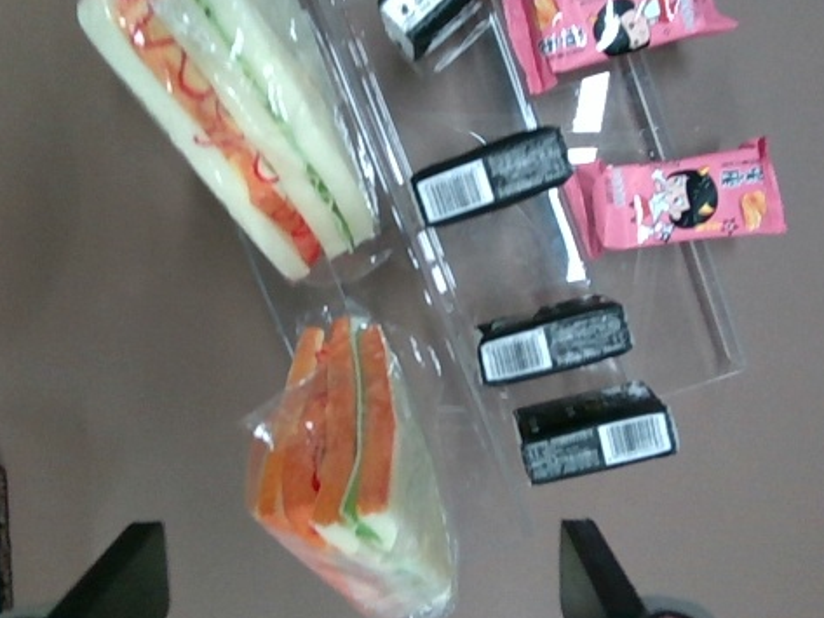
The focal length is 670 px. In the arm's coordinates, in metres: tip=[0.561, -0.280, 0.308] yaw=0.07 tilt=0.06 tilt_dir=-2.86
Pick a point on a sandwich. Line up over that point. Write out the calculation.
Sandwich: at (352, 469)
Spot straight below the gripper: (427, 309)
Offset right in the image ≈ -0.016 m
Offset up in the image ≈ -0.017 m
Image right, in the arm's axes = (cos(yaw), sin(yaw)) = (cos(0.07), sin(0.07)) = (0.998, 0.070)
Image up, in the arm's axes = (-sin(yaw), cos(yaw)) = (-0.070, 0.998)
Move = offset right · image right + offset up · image up = -0.016 · (0.998, 0.070) + (-0.017) · (-0.070, 0.998) = (-0.015, -0.018) m
Target = tip + move = (0.561, -0.280) + (-0.015, -0.018) = (0.546, -0.298) m
Length of the move = √((-0.015)² + (-0.018)²) = 0.023 m
Lined up to begin with (within 0.02 m)? 0.023 ≥ 0.02, so no
